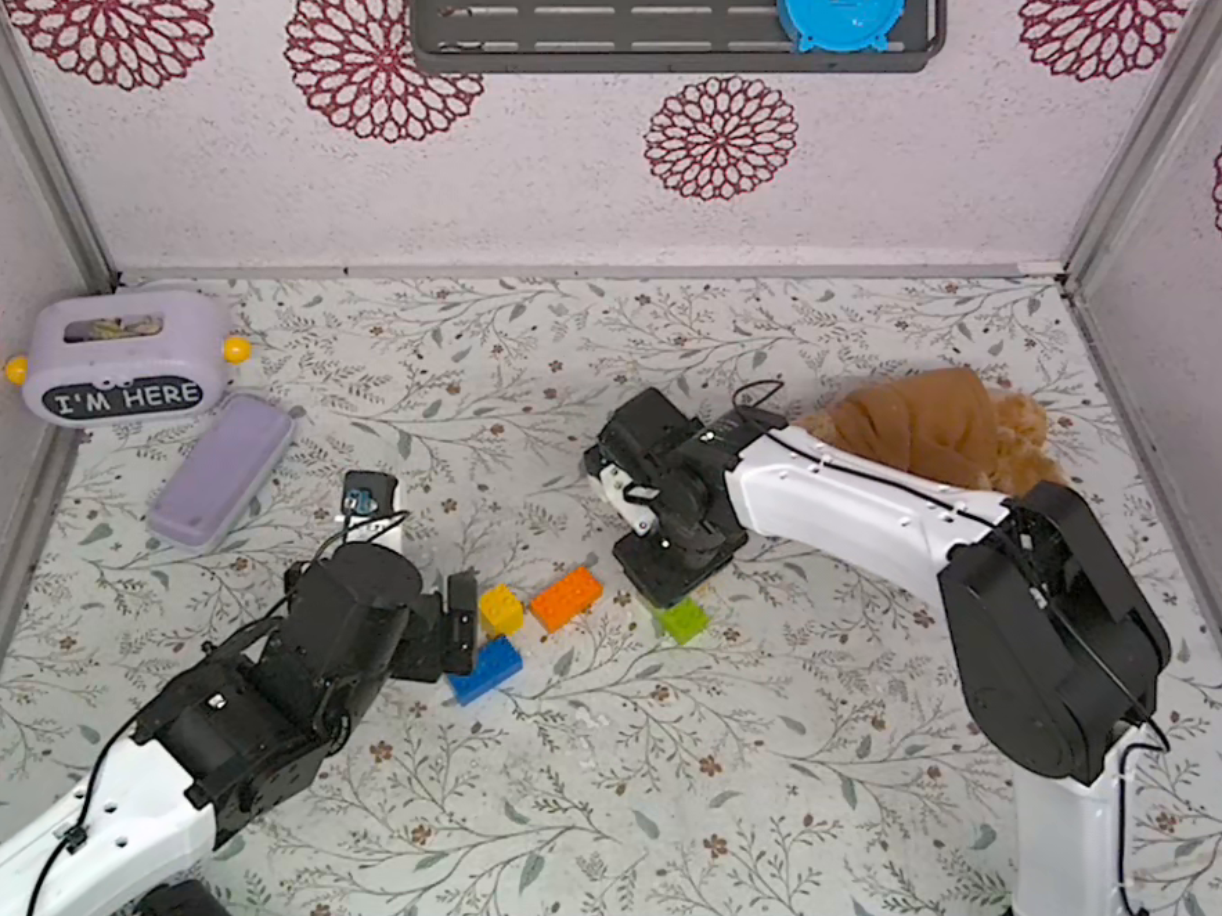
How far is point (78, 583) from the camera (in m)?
0.981
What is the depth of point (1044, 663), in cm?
51.1
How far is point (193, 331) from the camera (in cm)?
107.8
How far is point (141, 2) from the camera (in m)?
1.012
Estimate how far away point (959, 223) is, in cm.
124.0
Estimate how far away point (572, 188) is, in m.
1.201
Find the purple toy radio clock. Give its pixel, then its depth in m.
(143, 354), 1.040 m
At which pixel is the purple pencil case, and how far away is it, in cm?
(209, 489), 101.1 cm
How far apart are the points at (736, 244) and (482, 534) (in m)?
0.501
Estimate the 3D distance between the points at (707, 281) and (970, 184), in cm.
32.2
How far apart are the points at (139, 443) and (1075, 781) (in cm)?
90.5
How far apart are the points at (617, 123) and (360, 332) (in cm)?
37.5
